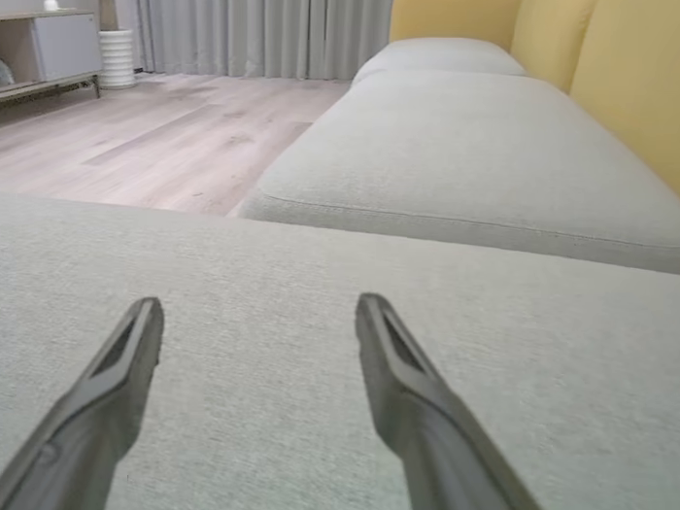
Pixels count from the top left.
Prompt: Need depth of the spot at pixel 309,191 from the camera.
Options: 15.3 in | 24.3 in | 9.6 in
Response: 24.3 in

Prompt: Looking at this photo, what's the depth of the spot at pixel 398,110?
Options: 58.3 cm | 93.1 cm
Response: 93.1 cm

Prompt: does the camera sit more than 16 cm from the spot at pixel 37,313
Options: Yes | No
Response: Yes

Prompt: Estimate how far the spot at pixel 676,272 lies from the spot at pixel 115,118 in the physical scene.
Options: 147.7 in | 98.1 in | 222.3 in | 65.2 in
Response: 98.1 in

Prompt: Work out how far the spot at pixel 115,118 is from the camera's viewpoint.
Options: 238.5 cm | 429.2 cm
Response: 238.5 cm

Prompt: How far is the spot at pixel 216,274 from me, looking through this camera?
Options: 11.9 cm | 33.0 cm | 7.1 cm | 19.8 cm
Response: 33.0 cm

